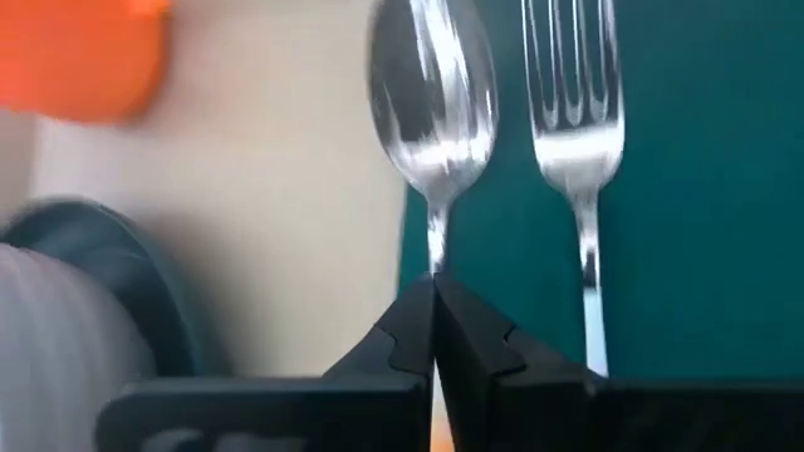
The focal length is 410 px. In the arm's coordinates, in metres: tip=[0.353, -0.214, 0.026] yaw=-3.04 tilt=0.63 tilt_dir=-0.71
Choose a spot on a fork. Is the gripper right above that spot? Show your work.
Fork: at (578, 102)
Spot straight below the gripper: (474, 287)
Error right in the picture ≈ 0.035 m
Error up in the picture ≈ 0.054 m
Picture right, in the arm's axes = (cos(yaw), sin(yaw)) = (cos(-3.04), sin(-3.04)) = (-0.995, -0.101)
Picture up, in the arm's axes = (-sin(yaw), cos(yaw)) = (0.101, -0.995)
Move = error right × picture right + error up × picture up = 0.035 × (-0.995, -0.101) + 0.054 × (0.101, -0.995) = (-0.029, -0.057) m
Goal = tip + move = (0.353, -0.214) + (-0.029, -0.057) = (0.324, -0.271) m
Distance to move = √((-0.029)² + (-0.057)²) = 0.064 m
Lined up (within 0.02 m)? 0.064 ≥ 0.02, so no
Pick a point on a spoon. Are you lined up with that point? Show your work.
Spoon: at (432, 93)
Spot straight below the gripper: (474, 287)
Error right in the picture ≈ -0.003 m
Error up in the picture ≈ 0.058 m
Picture right, in the arm's axes = (cos(yaw), sin(yaw)) = (cos(-3.04), sin(-3.04)) = (-0.995, -0.101)
Picture up, in the arm's axes = (-sin(yaw), cos(yaw)) = (0.101, -0.995)
Move = error right × picture right + error up × picture up = -0.003 × (-0.995, -0.101) + 0.058 × (0.101, -0.995) = (0.009, -0.057) m
Goal = tip + move = (0.353, -0.214) + (0.009, -0.057) = (0.362, -0.271) m
Distance to move = √(0.009² + (-0.057)²) = 0.058 m
Lined up (within 0.02 m)? 0.058 ≥ 0.02, so no
